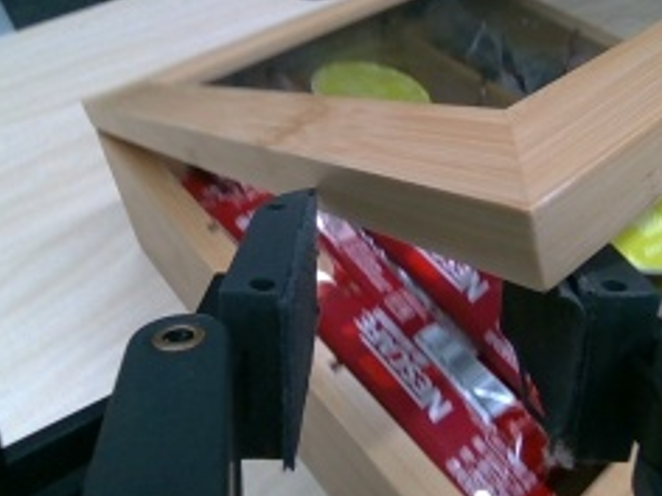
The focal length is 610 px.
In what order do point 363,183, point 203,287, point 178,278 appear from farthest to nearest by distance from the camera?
point 178,278 → point 203,287 → point 363,183

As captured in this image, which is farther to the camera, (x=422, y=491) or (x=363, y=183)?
(x=422, y=491)

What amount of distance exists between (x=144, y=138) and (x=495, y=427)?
0.155m

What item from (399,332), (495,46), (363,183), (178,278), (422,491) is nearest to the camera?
(363,183)

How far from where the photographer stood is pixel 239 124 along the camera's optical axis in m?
0.168

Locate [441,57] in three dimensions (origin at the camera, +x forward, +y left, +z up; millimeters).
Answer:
(288, -54, 92)

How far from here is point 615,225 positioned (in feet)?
0.280

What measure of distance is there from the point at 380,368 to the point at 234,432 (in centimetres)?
12.4

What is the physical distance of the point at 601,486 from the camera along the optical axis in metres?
0.154

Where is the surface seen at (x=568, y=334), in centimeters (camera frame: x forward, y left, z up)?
(7.7, -3.0, -1.1)

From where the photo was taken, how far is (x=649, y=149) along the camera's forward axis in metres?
0.085

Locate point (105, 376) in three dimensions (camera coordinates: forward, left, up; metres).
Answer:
(0.263, 0.094, -0.054)

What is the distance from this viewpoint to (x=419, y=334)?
195mm

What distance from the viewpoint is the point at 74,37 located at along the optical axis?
448mm

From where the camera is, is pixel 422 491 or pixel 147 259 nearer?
pixel 422 491

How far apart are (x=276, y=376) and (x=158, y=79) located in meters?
0.217

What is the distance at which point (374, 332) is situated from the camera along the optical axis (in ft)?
0.622

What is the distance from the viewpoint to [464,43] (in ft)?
0.961

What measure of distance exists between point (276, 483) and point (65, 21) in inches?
15.55

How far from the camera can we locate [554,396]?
0.081 m

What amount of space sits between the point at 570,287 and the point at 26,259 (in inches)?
11.50
